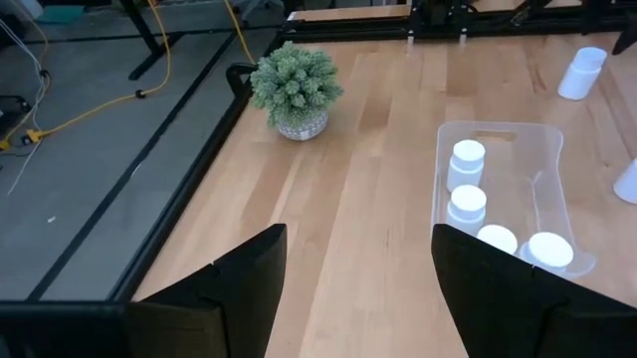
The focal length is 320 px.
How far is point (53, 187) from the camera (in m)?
2.107
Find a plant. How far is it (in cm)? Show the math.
Location: (297, 89)
Opposite edges: (259, 107), (330, 59)
Size in the image = √((330 − 259)² + (107 − 59)²) = 86 px
Actual size ≈ 14.0 cm
Depth = focal length × actual size / size in the image = 320 × 14.0 / 86 = 52.1 cm
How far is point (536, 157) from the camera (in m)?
0.471
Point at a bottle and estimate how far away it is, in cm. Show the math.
Location: (584, 68)
Opposite edges: (570, 66), (595, 80)
Size in the image = √((595 − 570)² + (80 − 66)²) = 29 px
Actual size ≈ 4.2 cm
Depth = focal length × actual size / size in the image = 320 × 4.2 / 29 = 46.3 cm
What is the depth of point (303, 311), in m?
0.385
